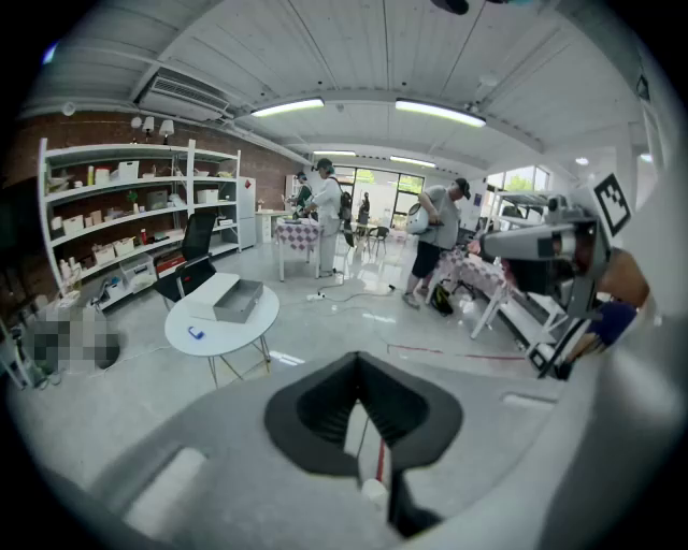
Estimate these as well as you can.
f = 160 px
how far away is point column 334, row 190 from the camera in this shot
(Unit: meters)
1.91
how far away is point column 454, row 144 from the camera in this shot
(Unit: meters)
2.75
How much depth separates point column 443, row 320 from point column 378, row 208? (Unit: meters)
3.52
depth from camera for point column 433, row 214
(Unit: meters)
1.60
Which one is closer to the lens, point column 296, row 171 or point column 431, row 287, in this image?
point column 431, row 287
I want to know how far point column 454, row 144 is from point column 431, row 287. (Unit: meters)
3.42
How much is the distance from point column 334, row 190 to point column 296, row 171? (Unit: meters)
4.61
